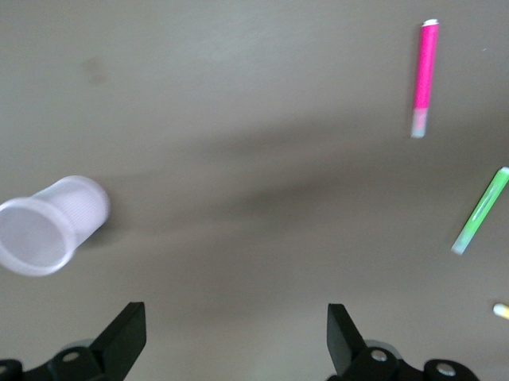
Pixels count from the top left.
How far is the pink marker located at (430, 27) in front of your fingers, counting only the direction they point? Approx. 8 inches.
Figure out if the end effector must move up or down in its own image frame to point at the pink marker. Up.
Should the hand be moved left or right to match up with the pink marker? Right.
